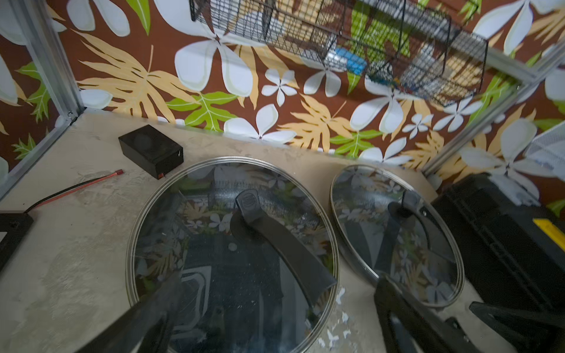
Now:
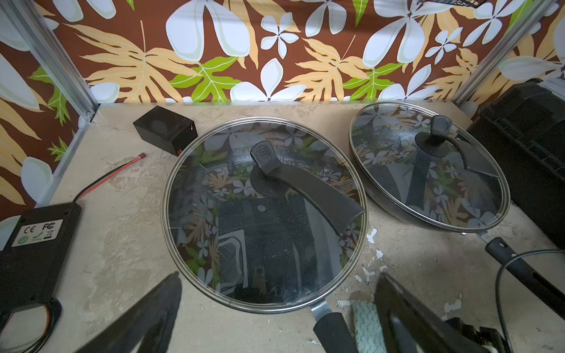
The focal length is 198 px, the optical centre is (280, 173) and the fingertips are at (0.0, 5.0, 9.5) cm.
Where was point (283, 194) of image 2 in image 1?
[260, 245]
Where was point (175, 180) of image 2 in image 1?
[152, 208]
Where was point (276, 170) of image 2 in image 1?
[258, 221]
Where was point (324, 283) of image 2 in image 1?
[287, 350]
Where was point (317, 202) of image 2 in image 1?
[293, 267]
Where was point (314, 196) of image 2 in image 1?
[290, 260]
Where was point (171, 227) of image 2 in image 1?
[135, 258]
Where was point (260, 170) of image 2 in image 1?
[242, 218]
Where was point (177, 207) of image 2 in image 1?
[144, 234]
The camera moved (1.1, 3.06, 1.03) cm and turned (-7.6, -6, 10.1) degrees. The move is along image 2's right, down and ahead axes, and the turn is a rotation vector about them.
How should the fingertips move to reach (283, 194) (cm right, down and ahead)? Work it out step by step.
Same point in image 1: (260, 245)
Lens distortion: small, but non-square pixels can throw off triangulation
Depth by eye ≈ 27.9 cm
Right of the camera ≈ 0.5 cm
Down from the camera ≈ 2.7 cm
Offset = (right, down, depth) − fingertips = (0.5, 2.7, 27.9) − (0.0, 5.0, 9.5) = (0.5, -2.3, 18.4) cm
Between the fingers? no
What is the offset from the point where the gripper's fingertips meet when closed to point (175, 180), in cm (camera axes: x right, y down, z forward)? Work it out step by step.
Same point in image 1: (152, 208)
Lens distortion: small, but non-square pixels can throw off triangulation
Depth by eye ≈ 30.3 cm
Right of the camera = (x − centre x) × depth / focal length = (175 − 280) × 30.3 / 198 = -16.1 cm
Down from the camera = (y − centre y) × depth / focal length = (180 − 173) × 30.3 / 198 = 1.1 cm
Offset = (right, down, depth) − fingertips = (-16.1, 1.1, 30.3) − (0.0, 5.0, 9.5) = (-16.1, -3.9, 20.8) cm
Between the fingers? no
